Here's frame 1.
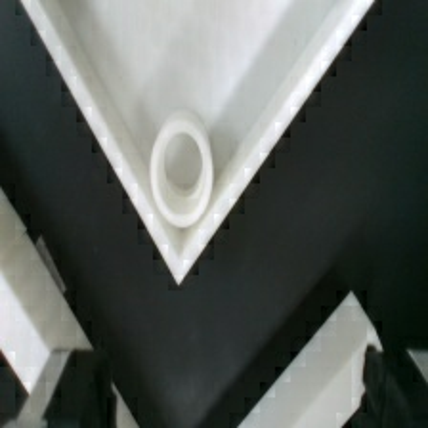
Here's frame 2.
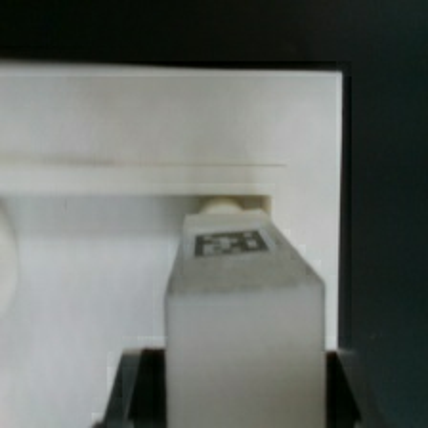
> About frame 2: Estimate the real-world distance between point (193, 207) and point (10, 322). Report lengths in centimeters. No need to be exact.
~9 cm
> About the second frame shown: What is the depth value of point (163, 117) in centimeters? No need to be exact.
~11 cm
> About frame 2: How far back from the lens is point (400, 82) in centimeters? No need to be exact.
~14 cm
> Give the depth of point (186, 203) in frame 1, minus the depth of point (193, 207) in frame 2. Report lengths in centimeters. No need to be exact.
4 cm
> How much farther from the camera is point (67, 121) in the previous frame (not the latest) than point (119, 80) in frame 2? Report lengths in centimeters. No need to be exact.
6 cm
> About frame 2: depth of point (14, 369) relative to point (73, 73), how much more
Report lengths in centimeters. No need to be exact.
~4 cm
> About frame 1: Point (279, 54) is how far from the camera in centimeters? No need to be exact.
~18 cm
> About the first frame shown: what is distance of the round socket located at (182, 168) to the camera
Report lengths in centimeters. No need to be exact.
~18 cm
